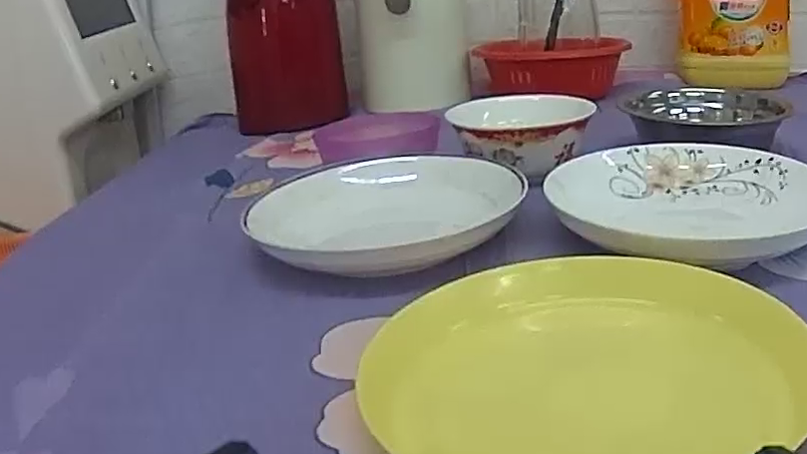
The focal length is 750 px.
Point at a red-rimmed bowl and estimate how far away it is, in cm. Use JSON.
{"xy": [521, 132], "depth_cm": 50.2}
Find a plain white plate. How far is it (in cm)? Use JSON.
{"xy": [386, 214], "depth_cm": 48.1}
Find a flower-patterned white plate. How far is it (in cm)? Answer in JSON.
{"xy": [693, 203], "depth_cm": 47.7}
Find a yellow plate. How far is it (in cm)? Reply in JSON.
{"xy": [591, 391], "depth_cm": 29.4}
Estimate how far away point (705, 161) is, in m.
0.504
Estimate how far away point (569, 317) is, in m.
0.348
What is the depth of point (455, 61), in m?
0.828
